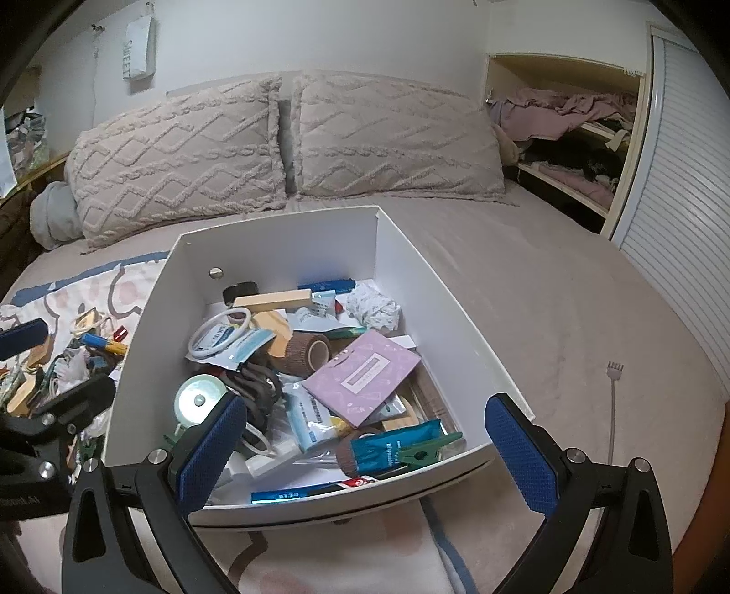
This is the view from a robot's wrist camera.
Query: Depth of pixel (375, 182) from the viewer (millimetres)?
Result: ~694 millimetres
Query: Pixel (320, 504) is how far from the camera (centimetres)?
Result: ~11.5 centimetres
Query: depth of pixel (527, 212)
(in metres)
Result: ~0.746 metres
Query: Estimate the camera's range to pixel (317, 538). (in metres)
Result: ~0.167 metres
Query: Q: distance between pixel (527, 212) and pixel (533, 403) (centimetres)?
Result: ~70.8 centimetres
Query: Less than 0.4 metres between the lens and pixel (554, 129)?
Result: No
